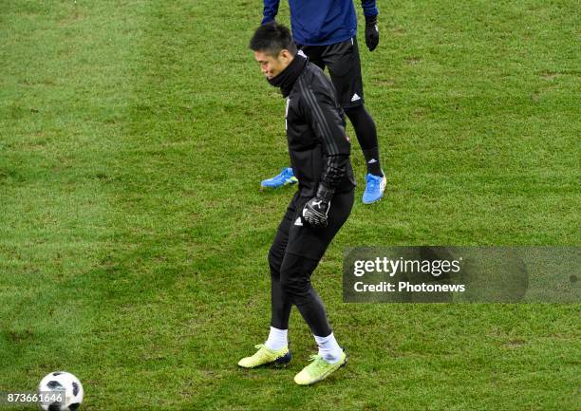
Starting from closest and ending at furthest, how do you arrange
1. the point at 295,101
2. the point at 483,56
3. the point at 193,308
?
1. the point at 295,101
2. the point at 193,308
3. the point at 483,56

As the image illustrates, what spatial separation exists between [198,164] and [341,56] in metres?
2.93

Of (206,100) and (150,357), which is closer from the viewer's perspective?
(150,357)

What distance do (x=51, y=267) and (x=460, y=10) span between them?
11.0 m

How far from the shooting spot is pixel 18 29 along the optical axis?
29859mm

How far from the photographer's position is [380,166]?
22172 mm

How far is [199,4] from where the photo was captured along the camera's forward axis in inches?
1209

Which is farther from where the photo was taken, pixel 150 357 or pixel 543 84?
pixel 543 84

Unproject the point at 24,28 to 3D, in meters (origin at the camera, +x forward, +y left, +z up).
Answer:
(29.87, 3.73, 2.47)

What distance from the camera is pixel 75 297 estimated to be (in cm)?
1917

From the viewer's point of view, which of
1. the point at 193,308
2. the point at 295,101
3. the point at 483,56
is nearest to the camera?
the point at 295,101

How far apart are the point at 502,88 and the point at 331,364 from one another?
9.79m

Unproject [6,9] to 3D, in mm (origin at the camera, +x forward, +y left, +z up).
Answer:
(31125, 4150, 2854)

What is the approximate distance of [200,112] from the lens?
25656 mm

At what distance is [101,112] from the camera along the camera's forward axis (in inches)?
1011

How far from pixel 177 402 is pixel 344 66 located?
6.04 meters

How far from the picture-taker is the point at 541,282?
62.8 feet

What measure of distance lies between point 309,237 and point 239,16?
14.1 metres

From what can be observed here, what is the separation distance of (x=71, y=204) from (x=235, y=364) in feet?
17.8

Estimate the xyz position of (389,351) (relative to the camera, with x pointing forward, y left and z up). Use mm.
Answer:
(17484, -813, -1199)

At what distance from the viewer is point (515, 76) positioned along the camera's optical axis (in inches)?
1041

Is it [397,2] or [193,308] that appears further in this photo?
[397,2]

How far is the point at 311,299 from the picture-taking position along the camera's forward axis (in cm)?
1641
